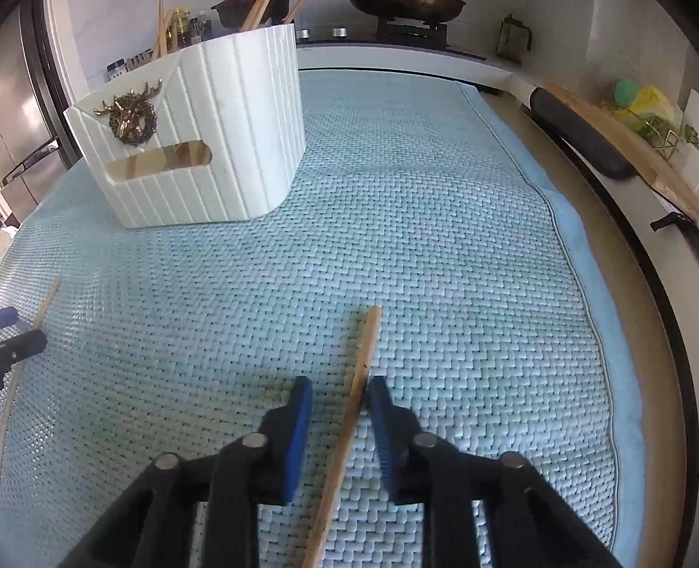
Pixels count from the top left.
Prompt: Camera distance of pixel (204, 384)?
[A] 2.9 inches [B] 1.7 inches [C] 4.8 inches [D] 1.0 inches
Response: C

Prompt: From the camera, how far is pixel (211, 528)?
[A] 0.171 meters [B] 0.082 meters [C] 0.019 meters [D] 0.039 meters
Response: D

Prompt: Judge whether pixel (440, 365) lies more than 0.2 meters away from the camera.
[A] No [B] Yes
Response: A

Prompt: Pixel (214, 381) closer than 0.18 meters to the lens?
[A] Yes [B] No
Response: A

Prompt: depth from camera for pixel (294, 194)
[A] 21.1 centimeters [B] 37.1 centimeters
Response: A

